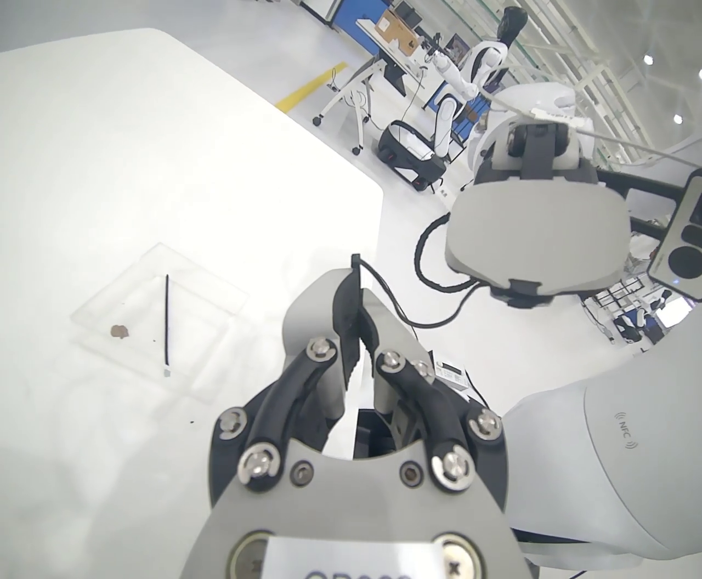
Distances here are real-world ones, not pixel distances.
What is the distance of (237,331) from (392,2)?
717.6 cm

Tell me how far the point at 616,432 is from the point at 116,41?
2.959 ft

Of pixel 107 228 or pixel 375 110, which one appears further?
pixel 375 110

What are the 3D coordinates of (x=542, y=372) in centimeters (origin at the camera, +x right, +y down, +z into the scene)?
(161.8, 73.0, 224.1)

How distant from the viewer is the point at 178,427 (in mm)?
201

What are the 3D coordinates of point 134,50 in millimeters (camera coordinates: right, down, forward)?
(-385, -411, 404)

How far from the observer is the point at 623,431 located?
25.4cm

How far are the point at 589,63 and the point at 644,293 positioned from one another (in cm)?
413.1

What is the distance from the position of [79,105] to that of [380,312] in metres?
0.465

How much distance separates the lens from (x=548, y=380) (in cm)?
222.0

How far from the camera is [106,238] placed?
242 mm

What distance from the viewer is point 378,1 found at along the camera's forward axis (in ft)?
14.901

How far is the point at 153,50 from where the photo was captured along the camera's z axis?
43.4 cm

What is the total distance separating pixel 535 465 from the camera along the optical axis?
1.047 ft

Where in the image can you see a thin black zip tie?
(356,261)

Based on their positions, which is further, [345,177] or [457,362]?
[457,362]

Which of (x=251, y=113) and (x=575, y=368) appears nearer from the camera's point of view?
(x=251, y=113)

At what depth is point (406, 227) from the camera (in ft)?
7.275
